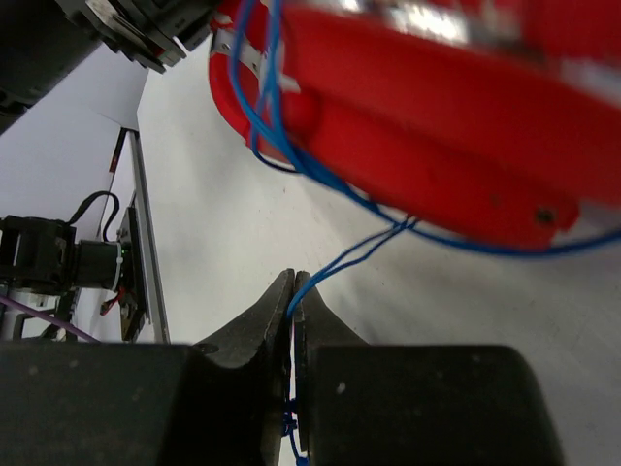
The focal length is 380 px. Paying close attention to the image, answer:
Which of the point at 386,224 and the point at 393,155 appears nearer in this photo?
the point at 393,155

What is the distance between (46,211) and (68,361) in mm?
876

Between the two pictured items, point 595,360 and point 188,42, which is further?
point 188,42

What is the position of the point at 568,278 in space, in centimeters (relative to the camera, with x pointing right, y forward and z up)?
(6.7, 9.8, -1.0)

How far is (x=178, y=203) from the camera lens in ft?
1.253

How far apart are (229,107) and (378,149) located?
0.250ft

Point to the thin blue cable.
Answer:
(335, 265)

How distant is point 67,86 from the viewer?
623 millimetres

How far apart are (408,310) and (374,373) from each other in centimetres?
11.2

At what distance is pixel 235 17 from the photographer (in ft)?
0.514

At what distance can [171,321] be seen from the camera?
34.6cm

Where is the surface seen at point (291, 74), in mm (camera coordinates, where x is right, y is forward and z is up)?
(-5, 93, 40)

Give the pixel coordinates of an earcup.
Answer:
(437, 136)

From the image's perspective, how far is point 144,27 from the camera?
5.88 inches

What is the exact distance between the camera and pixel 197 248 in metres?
0.320

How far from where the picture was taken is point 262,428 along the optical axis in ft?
0.194

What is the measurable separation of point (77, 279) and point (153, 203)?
5.22 inches

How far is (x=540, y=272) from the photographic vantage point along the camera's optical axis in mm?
104
